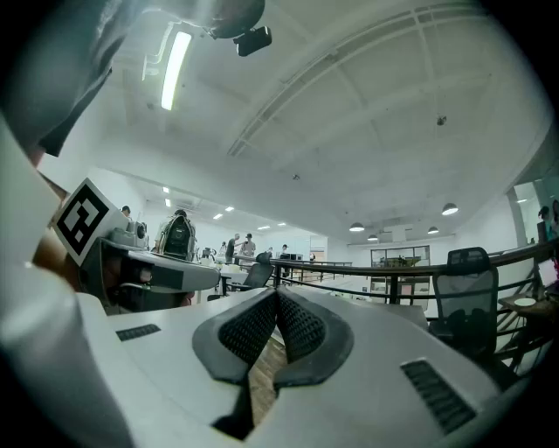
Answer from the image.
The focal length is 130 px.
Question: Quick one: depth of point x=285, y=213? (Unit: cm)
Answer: Maybe 422.2 centimetres.

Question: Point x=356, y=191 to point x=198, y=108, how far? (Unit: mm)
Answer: It comes to 5153 millimetres.

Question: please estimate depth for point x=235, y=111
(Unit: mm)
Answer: Looks like 2058 millimetres.

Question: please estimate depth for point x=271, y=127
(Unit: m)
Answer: 2.520 metres.

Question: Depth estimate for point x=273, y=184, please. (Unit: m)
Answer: 3.936 metres from the camera.

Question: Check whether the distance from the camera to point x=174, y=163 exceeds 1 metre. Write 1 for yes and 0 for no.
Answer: 1

